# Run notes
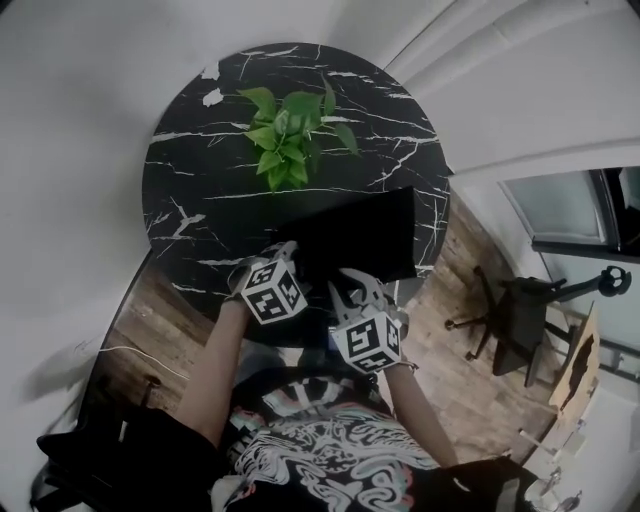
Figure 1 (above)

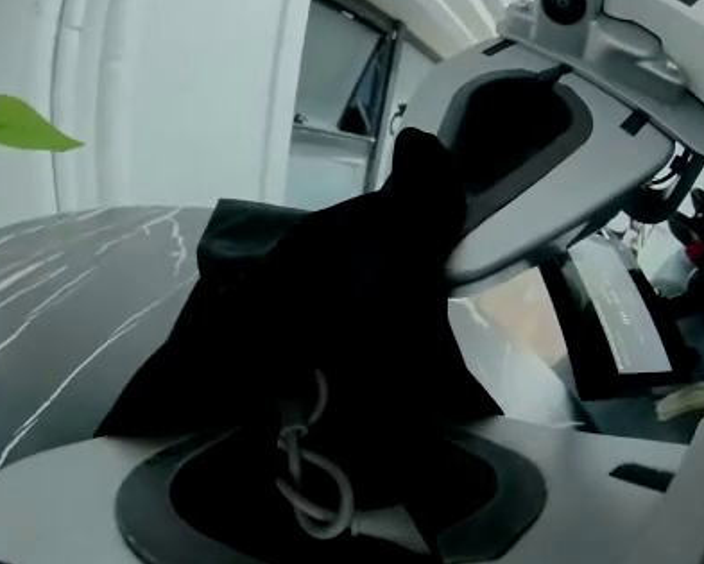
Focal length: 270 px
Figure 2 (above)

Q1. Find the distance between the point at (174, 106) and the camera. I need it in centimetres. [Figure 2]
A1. 62.3 cm

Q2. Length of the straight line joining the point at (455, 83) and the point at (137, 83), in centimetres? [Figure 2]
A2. 77.1 cm

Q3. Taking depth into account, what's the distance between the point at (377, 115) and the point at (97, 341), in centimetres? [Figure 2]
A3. 196.1 cm

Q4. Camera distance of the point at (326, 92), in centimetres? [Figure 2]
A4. 149.8 cm

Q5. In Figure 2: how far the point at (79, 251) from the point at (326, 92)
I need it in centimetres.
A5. 173.6 cm

